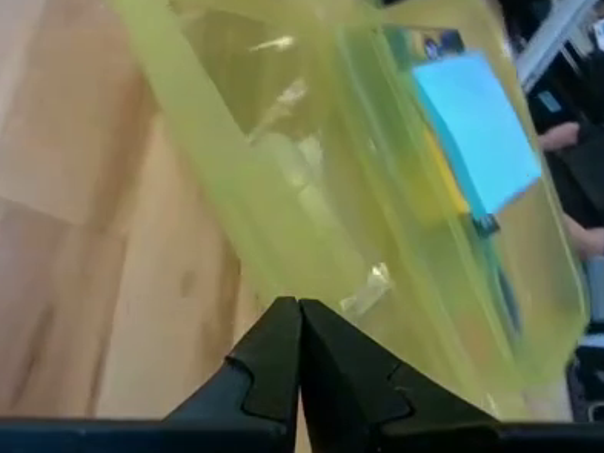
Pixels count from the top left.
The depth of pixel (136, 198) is 6 inches.
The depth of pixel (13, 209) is 5 inches.
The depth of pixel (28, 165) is 5 inches.
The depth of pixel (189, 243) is 6 inches.
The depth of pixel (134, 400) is 5 inches.
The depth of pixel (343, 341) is 3 inches.
